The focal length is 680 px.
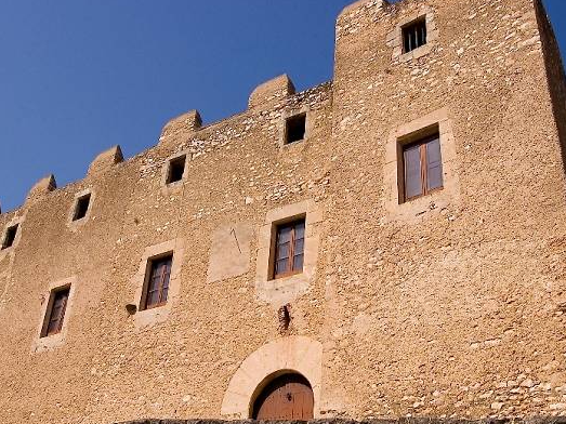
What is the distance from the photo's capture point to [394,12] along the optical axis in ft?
36.8

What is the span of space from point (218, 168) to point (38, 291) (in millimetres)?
5103

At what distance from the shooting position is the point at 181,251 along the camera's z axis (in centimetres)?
1236

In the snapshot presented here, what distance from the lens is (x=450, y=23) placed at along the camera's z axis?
33.5 feet

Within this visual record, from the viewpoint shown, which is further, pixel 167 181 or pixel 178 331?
pixel 167 181

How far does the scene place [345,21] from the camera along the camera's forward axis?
11893 millimetres

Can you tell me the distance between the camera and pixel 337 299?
904cm

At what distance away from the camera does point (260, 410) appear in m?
9.76

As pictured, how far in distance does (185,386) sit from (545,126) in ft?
21.3

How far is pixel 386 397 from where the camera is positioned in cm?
790

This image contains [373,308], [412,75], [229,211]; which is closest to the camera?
[373,308]

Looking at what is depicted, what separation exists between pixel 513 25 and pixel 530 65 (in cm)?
85

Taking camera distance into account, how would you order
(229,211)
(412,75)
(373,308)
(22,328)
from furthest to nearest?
(22,328) > (229,211) > (412,75) > (373,308)

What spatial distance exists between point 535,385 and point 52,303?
10482 mm

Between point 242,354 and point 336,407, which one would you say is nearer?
point 336,407

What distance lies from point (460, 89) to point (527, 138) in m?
1.45

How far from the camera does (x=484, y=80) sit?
30.5ft

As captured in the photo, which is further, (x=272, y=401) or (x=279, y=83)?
(x=279, y=83)

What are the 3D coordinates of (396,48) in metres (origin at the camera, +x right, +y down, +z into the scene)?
(1.81, -2.61, 10.77)

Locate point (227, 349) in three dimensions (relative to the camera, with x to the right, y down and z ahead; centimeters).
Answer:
(-85, 213, 1046)

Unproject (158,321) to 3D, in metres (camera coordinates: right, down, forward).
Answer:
(-2.17, 1.91, 11.80)

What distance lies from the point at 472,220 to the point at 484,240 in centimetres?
34

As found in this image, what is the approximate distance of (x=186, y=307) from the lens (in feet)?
37.7
